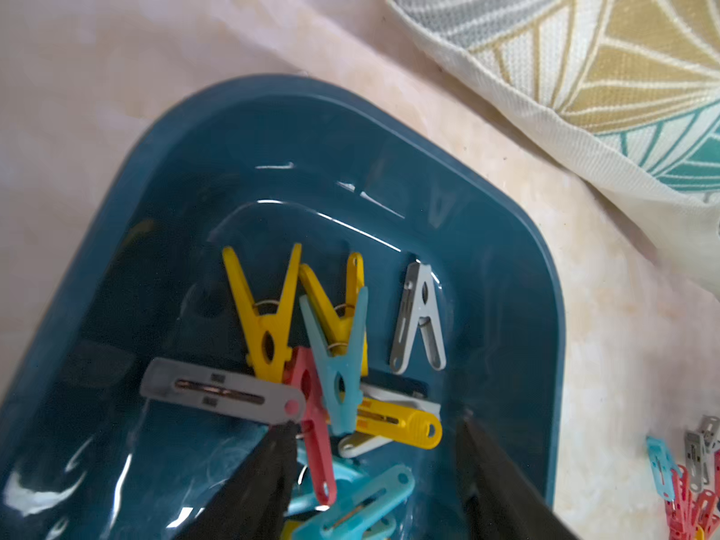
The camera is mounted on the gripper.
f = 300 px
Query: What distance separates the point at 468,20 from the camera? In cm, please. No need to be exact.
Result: It's roughly 10cm from the lens.
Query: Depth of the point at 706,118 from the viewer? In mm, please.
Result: About 122mm.
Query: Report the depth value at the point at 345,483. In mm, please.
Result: Maybe 134mm.
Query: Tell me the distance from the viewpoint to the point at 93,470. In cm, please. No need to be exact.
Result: Somewhere near 10cm.
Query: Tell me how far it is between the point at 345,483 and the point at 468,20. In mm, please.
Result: Somewhere around 172mm.
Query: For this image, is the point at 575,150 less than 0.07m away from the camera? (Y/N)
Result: N
